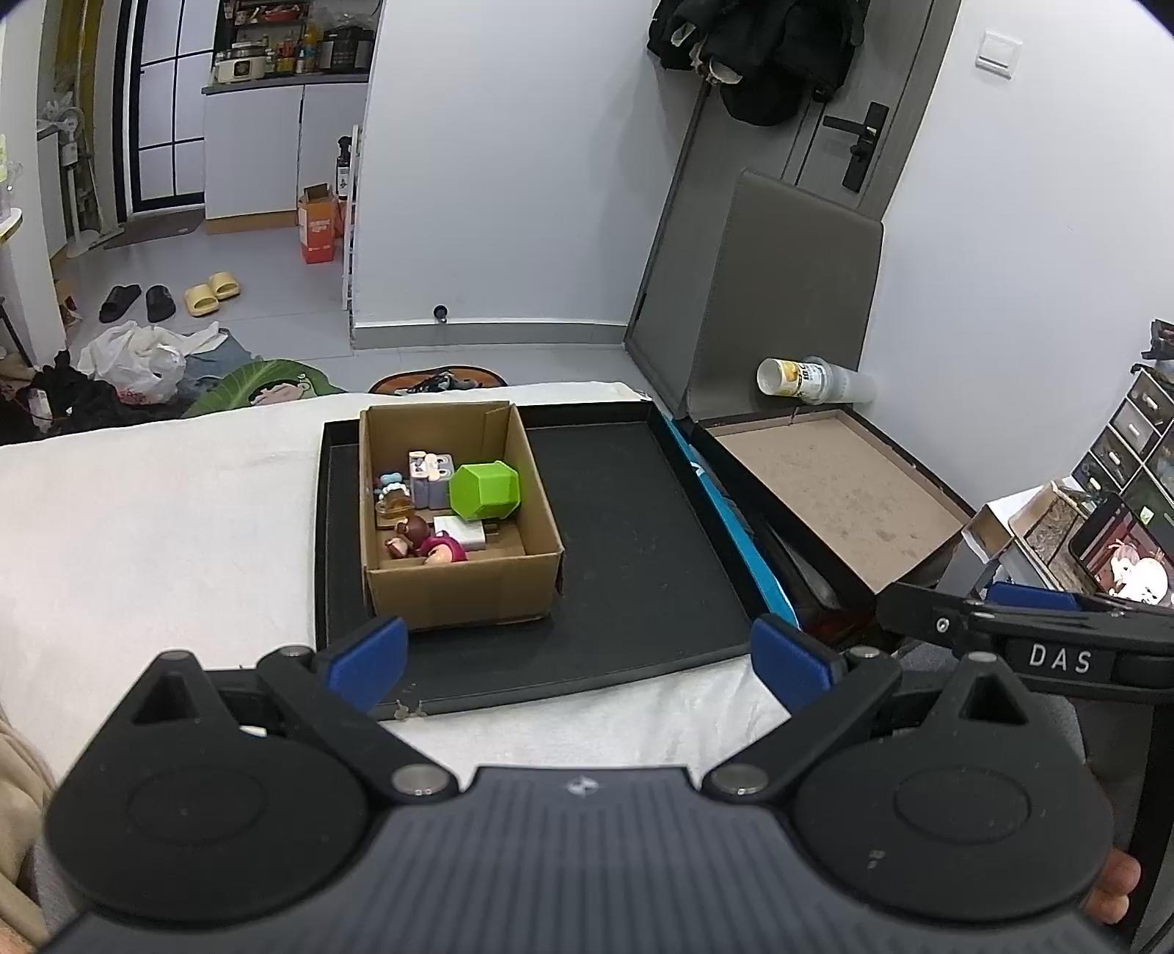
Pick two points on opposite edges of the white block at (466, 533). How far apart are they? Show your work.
True size ≈ 5.2 cm
Edge pixels: (434, 526), (485, 538)
Apparent size = sqrt((485 - 434)^2 + (538 - 526)^2) = 52 px
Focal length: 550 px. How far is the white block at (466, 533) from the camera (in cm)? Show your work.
Distance = focal length * true size / apparent size = 550 * 5.2 / 52 = 55.0 cm
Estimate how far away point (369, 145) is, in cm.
115.0
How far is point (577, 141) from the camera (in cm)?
132.7
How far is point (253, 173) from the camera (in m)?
1.898
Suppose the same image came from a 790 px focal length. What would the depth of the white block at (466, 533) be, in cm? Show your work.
Distance = focal length * true size / apparent size = 790 * 5.2 / 52 = 79.0 cm
